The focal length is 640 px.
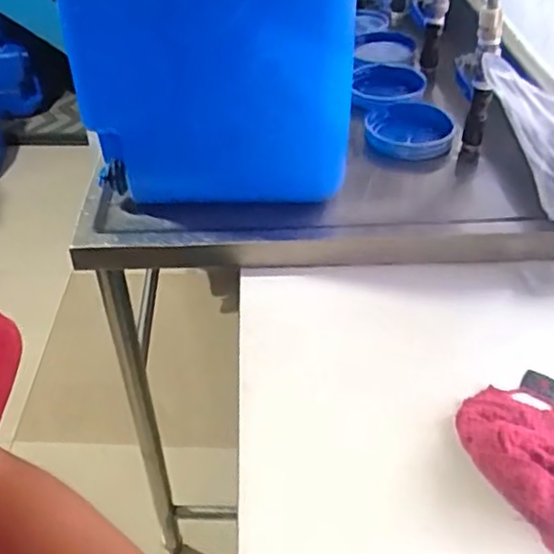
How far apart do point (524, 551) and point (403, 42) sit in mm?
849

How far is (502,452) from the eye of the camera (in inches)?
23.24

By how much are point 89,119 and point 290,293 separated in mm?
328

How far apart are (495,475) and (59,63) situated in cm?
242.1

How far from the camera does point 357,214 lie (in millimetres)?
832

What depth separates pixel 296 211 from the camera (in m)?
0.823

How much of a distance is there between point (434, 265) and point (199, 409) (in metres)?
1.342

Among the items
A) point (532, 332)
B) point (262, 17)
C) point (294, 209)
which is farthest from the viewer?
point (294, 209)

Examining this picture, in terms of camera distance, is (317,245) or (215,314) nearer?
(317,245)

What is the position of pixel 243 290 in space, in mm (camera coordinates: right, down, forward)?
(-41, 15, 769)

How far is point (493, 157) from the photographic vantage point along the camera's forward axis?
3.043 feet

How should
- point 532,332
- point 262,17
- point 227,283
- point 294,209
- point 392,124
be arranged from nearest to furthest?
point 262,17
point 532,332
point 294,209
point 392,124
point 227,283

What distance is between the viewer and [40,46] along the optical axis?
247.8 centimetres

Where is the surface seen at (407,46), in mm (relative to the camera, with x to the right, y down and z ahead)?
(230, -410, 1126)

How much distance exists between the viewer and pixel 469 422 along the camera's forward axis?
25.39 inches

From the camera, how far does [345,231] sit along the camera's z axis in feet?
2.680

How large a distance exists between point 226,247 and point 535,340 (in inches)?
13.93

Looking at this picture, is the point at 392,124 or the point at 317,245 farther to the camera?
the point at 392,124

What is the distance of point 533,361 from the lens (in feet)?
2.338

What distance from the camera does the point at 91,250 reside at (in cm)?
77.8

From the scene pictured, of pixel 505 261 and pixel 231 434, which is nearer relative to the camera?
pixel 505 261

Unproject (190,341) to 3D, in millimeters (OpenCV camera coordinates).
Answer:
(-274, 198, 2007)

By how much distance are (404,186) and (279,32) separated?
345 mm
